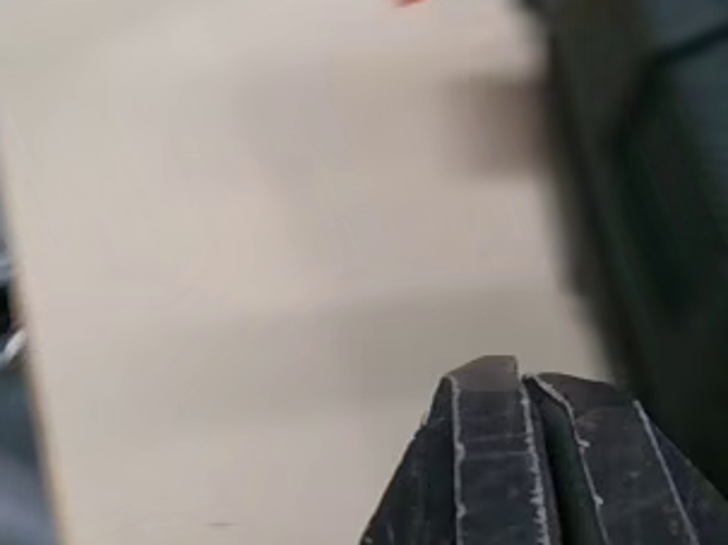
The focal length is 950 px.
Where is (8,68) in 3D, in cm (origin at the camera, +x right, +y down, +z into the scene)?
(-7.4, -4.2, 21.2)

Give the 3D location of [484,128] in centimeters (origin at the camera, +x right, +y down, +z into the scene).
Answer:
(2.5, -3.0, 20.0)

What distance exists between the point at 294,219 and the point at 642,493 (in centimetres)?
12.4

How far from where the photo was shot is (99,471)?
0.158 m

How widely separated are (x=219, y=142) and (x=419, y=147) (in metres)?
0.040

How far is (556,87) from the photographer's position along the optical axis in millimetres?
194

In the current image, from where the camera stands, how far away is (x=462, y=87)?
20.7 cm

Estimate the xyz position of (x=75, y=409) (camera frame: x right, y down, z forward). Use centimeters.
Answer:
(-4.9, 2.4, 16.5)

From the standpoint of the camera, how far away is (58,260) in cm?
18.3

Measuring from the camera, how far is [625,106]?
14.4 cm

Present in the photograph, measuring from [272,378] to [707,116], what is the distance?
0.273ft

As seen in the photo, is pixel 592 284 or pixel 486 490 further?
pixel 592 284

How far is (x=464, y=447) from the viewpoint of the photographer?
3.01 inches

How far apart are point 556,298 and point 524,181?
1.14 inches

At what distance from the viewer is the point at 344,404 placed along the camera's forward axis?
0.163 meters

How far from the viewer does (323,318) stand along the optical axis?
0.567 ft

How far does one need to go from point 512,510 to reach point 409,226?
0.119m

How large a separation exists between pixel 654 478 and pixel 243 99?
0.149m

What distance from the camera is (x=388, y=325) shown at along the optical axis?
17.1cm
